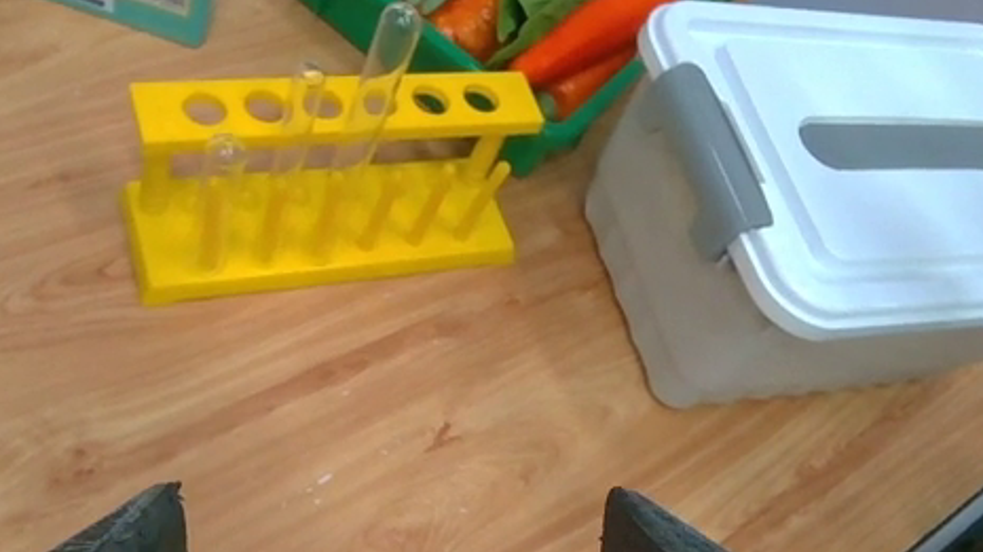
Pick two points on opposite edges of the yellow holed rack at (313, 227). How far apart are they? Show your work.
Actual size ≈ 11.2 cm
Opposite edges: (329, 79), (337, 280)
Size in pixels = √((337 − 329)² + (280 − 79)²) = 201 px
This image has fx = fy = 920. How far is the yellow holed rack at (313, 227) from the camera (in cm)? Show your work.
Distance from the camera = focal length × actual size / size in pixels = 920 × 11.2 / 201 = 51.3 cm
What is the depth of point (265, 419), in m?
0.495
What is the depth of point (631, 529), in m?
0.131
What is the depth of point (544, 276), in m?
0.597
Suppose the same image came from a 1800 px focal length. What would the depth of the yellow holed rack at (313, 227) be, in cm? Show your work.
Distance from the camera = focal length × actual size / size in pixels = 1800 × 11.2 / 201 = 100.3 cm
